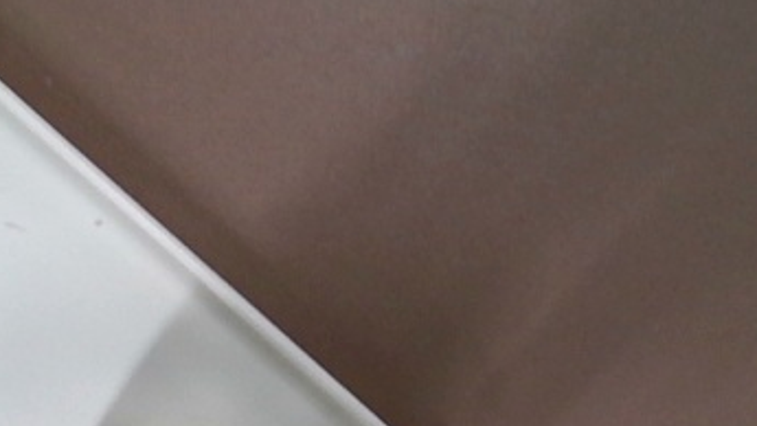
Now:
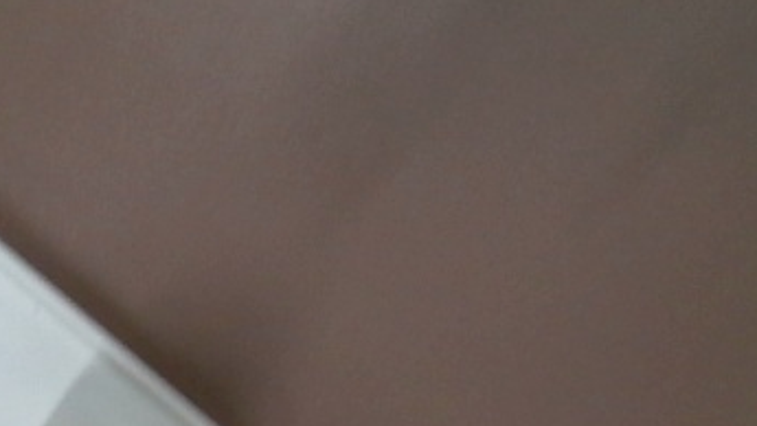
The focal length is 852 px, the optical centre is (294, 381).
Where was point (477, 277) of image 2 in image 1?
out of view
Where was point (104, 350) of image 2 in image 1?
[203, 285]
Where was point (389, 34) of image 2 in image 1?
out of view
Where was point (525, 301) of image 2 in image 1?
out of view
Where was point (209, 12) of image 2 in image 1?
out of view
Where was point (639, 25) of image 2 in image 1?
out of view
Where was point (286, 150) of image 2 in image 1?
out of view
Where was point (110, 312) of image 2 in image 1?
[212, 226]
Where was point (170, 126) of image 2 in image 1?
out of view
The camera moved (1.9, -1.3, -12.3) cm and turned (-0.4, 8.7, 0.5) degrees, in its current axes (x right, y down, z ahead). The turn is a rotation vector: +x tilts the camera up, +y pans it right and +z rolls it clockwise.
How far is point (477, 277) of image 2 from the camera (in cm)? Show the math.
Same point in image 1: out of view, so can't triangulate
Estimated depth ≈ 33.3 cm
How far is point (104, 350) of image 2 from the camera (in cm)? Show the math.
Same point in image 1: (203, 285)
Lens distortion: small
Corrected for the turn = (203, 285) rotated by (0.4, -8.7, -0.5) degrees = (68, 278)
Shift in y = 278 − 350 = -72 px
Pixels from centre = 278 − 381 = -103 px
Depth = (focal length × move down − pixels from centre × move ahead) / shift = (852 × (-1.3) − (-103) × (-12.3)) / (-72) = (-1107.6 − 1266.9) / (-72) = -2374.5 / (-72) = 33.0 cm
